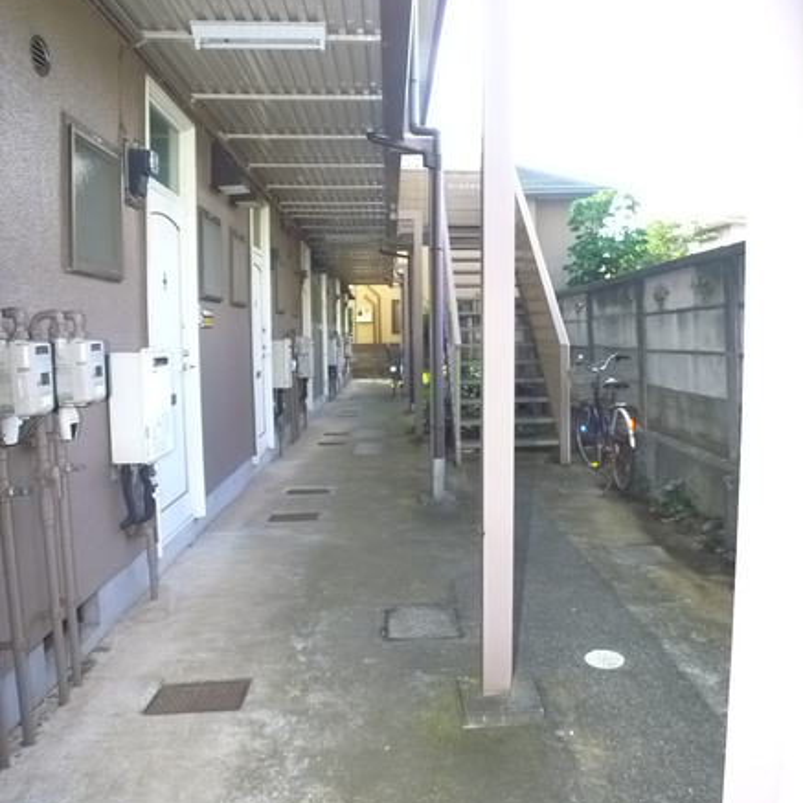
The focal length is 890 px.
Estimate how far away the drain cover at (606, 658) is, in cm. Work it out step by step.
Edges: (583, 659), (624, 659)
Real size: about 15.7 cm
Size in pixels = 624 - 583 = 41 px
Depth = focal length * real size / size in pixels = 890 * 15.7 / 41 = 340.8 cm
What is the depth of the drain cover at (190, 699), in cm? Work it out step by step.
Edges: (148, 701), (246, 696)
Real size: about 34.3 cm
Size in pixels = sqrt((246 - 148)^2 + (701 - 696)^2) = 98 px
Depth = focal length * real size / size in pixels = 890 * 34.3 / 98 = 311.5 cm
